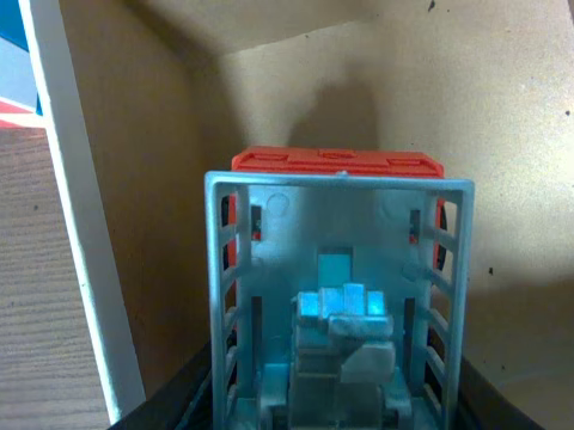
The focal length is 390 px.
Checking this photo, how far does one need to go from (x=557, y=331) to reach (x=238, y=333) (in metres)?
0.156

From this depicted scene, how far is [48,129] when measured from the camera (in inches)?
3.48

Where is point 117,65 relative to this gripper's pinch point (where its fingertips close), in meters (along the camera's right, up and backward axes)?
(-0.056, 0.077, -0.022)

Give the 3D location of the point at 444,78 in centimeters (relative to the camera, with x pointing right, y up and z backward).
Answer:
(7.2, 6.3, -17.2)

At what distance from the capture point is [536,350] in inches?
6.36

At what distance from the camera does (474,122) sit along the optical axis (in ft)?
0.556

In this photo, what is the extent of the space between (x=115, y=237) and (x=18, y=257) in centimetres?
14.3

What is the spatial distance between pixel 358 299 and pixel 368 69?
0.455ft

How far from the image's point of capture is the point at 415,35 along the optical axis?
17.4 cm

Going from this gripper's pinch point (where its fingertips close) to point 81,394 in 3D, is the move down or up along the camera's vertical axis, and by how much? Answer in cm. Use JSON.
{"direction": "down", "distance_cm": 5.4}

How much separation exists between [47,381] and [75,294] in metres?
0.045

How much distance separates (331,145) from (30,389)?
0.622 ft

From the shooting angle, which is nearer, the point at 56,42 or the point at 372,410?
the point at 372,410

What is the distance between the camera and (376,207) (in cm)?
7.2

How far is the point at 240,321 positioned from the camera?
0.077 meters

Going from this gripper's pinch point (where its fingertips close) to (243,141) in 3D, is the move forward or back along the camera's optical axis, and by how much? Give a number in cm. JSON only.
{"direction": "forward", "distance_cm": 8.9}

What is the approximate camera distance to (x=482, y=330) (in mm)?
166

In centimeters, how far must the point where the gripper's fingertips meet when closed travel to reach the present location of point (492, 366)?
11.4

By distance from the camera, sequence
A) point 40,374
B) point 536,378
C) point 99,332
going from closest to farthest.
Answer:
1. point 99,332
2. point 536,378
3. point 40,374

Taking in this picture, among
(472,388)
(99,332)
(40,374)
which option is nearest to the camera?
(472,388)

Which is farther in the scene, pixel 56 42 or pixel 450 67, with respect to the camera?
pixel 450 67

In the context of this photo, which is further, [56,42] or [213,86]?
[213,86]

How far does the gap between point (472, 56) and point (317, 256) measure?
148 mm

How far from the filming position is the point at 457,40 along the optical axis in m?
0.171

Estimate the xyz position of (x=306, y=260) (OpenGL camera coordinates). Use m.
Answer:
(0.004, -0.009, -0.075)

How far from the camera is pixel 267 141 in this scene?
18.2cm

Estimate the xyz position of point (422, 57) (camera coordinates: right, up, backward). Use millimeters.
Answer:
(63, 72, -174)
